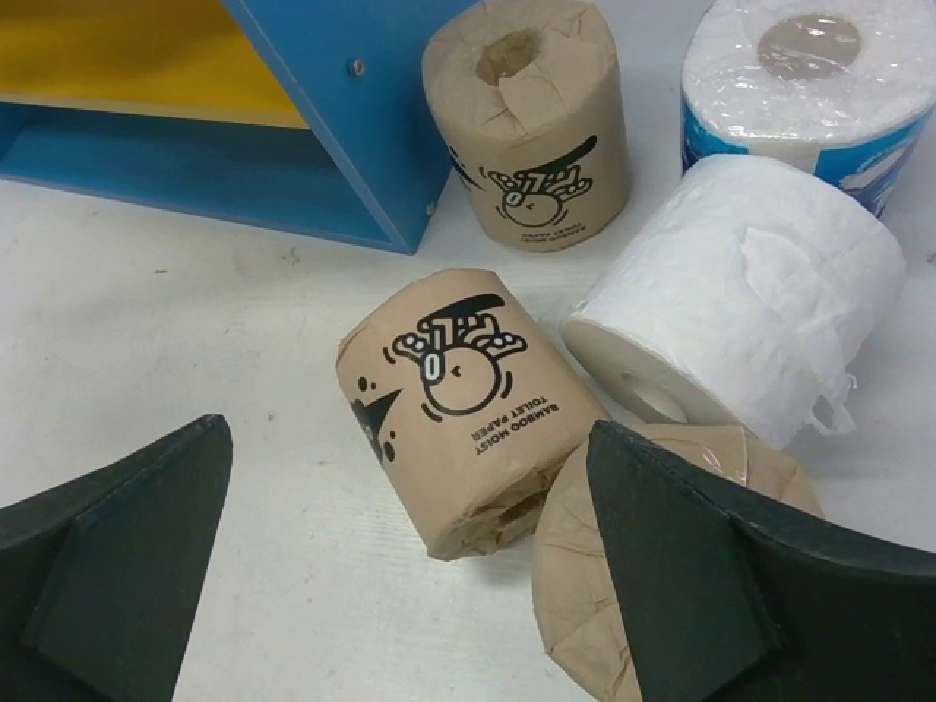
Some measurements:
To carry the printed tan roll at (521, 59) over to the white roll at (718, 328), should the arm head toward the left side of the frame?
no
Would pushing the printed tan roll at (521, 59) to the right, as seen from the camera, move it toward the white roll at (718, 328)?
yes
